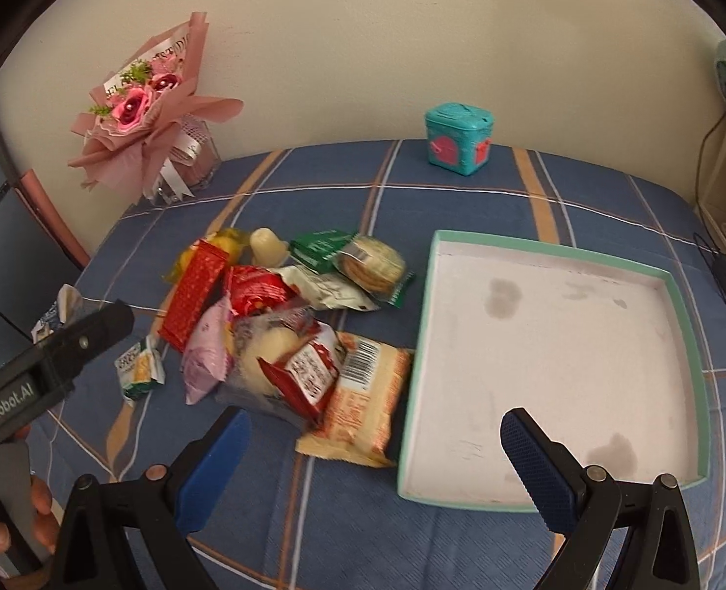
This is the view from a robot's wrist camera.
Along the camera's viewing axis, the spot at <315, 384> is 19.1 centimeters out.
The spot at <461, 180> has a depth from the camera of 37.2 centimeters.
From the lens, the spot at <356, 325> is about 26.5 centimeters away.
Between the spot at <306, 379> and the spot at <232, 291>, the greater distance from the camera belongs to the spot at <232, 291>.
